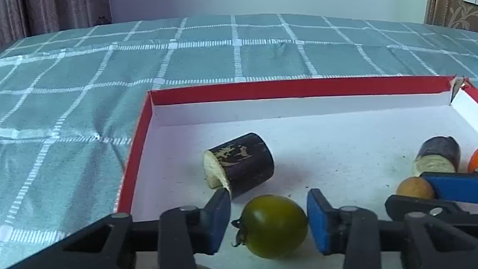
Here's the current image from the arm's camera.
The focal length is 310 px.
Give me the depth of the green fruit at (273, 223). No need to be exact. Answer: 15 cm
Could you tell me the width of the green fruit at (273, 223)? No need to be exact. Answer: 3 cm
